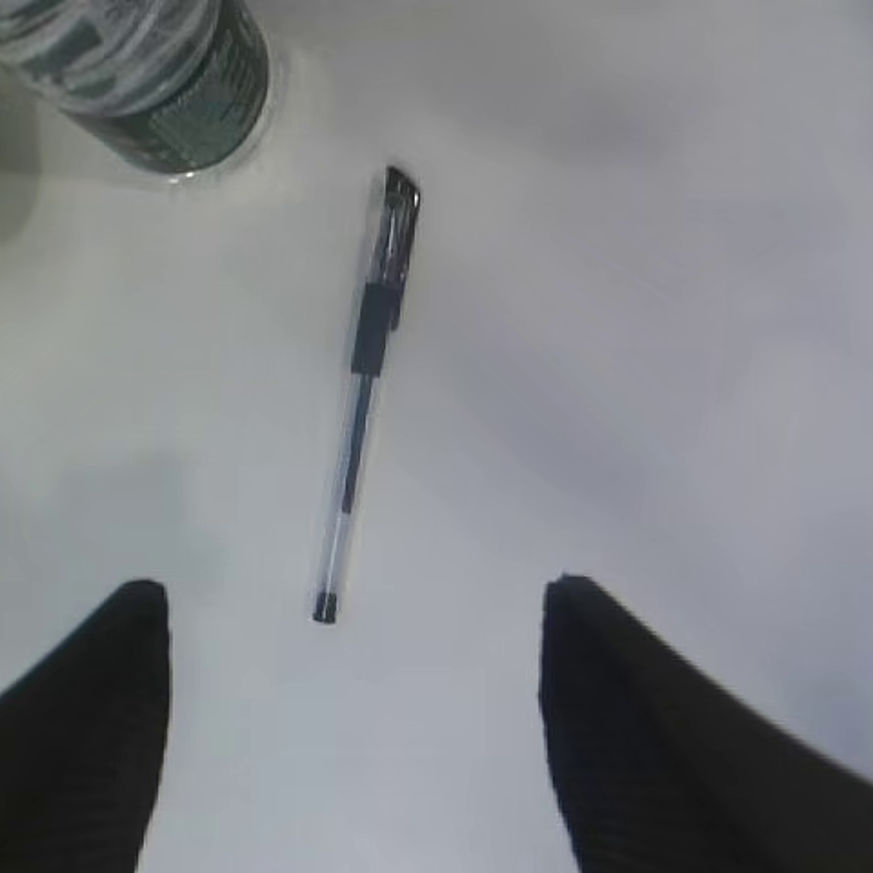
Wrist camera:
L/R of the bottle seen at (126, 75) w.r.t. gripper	Left
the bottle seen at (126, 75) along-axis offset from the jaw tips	126 mm
